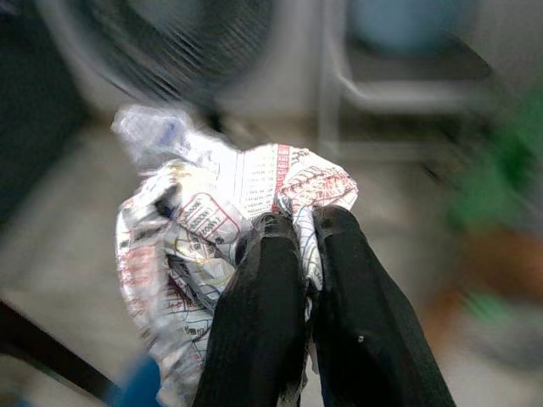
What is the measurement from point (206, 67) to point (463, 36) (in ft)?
2.579

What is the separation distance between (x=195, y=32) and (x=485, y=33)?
854mm

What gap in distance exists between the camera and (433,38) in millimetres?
866

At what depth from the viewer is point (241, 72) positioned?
0.424 metres

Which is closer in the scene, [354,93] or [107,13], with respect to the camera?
[107,13]

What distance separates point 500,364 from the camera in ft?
2.545

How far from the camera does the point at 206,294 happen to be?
0.093m

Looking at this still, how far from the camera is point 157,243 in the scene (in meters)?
0.090

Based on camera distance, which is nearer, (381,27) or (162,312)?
(162,312)

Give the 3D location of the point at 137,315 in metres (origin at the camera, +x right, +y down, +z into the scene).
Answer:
(-0.036, 0.031, 0.092)

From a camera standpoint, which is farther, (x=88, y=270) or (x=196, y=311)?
(x=88, y=270)

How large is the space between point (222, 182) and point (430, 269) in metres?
0.877

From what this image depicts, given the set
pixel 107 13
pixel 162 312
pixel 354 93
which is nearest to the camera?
pixel 162 312

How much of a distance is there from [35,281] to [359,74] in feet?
3.209

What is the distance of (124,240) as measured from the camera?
3.66 inches

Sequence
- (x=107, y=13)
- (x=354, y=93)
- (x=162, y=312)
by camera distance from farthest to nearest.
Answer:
(x=354, y=93)
(x=107, y=13)
(x=162, y=312)

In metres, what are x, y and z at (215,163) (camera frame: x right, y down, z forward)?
(-0.017, -0.011, 0.106)

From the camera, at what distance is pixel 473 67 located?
0.844 meters

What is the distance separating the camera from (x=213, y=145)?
108mm

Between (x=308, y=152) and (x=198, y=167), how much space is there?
0.035 meters

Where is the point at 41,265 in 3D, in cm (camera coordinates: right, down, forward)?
(-62.0, 17.4, 92.9)

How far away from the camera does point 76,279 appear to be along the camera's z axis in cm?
89.3

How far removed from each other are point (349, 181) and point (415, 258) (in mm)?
857
